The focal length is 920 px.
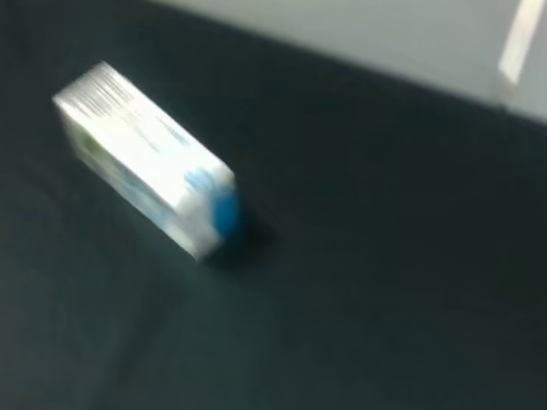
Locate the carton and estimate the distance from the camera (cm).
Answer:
[146,180], 54.2 cm

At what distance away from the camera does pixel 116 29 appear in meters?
0.666

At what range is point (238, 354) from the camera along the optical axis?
0.546m

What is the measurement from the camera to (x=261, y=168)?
611mm

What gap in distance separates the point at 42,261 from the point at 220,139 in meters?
0.141

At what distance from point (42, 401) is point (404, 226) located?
0.246m

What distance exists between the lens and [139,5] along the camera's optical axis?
678mm

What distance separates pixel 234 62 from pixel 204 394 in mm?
243

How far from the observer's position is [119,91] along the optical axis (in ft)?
1.887

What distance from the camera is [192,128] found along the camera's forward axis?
24.62 inches

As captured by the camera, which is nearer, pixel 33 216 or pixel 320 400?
pixel 320 400

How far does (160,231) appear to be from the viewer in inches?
23.13

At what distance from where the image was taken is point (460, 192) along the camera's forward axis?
601 millimetres

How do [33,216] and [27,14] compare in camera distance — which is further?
[27,14]

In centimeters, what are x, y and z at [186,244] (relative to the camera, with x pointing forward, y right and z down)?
(57.4, -5.4, 2.5)

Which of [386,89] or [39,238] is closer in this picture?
[39,238]

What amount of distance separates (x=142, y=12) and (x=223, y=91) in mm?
89

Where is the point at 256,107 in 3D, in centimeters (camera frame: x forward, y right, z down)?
(63.5, -1.1, -6.6)
